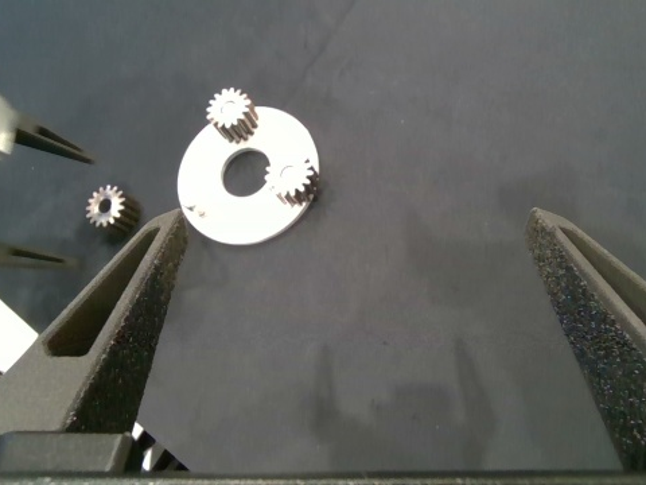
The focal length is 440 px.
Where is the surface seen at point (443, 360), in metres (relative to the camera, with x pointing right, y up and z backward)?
(0.093, -0.091, -0.340)

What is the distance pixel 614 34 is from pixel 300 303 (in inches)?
14.07

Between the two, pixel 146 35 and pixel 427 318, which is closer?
pixel 427 318

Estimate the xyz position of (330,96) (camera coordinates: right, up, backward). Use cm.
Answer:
(0.7, 14.0, -42.0)

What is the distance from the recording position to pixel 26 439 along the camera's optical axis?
0.207ft

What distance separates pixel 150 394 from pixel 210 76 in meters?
0.32

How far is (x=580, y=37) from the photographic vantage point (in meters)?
0.39

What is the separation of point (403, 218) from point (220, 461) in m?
0.25

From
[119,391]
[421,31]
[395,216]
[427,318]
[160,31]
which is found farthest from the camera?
[160,31]

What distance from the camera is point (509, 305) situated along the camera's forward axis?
34.1 cm

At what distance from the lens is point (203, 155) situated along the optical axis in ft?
1.38

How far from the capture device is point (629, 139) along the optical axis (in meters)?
0.35

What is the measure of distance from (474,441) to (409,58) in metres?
0.34

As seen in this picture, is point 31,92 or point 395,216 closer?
point 395,216

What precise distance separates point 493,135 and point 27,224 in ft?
1.56

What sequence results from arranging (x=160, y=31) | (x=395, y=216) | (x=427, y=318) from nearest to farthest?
(x=427, y=318), (x=395, y=216), (x=160, y=31)

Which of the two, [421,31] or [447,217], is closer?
[447,217]

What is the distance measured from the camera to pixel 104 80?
0.49 meters

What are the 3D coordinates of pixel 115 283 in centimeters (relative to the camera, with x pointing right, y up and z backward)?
(-4.5, -0.9, -9.5)

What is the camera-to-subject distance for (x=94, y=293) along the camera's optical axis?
90 millimetres

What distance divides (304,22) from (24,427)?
0.46 m

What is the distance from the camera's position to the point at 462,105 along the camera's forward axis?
1.282 ft

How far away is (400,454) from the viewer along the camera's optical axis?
1.078 ft
